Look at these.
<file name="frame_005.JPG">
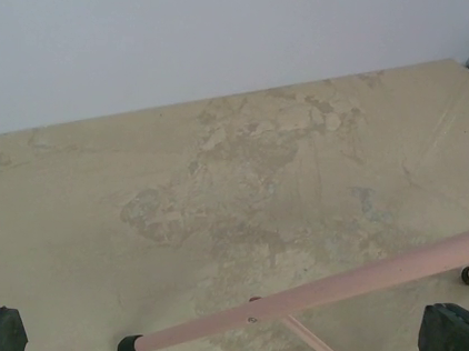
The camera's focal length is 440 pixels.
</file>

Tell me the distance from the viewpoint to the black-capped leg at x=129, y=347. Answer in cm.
35.6 centimetres

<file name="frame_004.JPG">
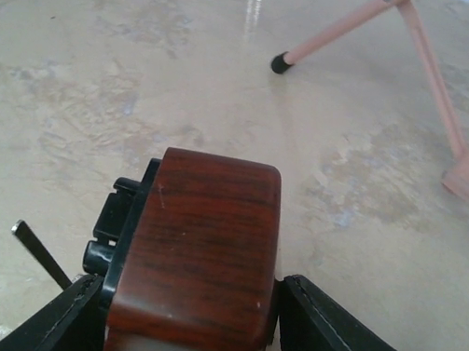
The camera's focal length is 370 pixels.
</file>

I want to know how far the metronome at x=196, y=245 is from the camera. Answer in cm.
6.7 centimetres

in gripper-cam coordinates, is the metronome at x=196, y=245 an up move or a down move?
up

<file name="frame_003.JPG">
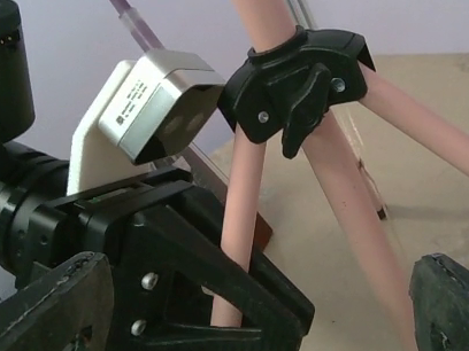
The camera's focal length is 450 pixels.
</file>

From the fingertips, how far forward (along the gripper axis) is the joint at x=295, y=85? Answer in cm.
9.3 centimetres

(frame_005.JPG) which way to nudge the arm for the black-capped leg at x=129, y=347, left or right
left

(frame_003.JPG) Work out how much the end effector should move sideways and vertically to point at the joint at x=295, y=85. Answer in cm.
1.3 centimetres to the right / 0.7 centimetres up

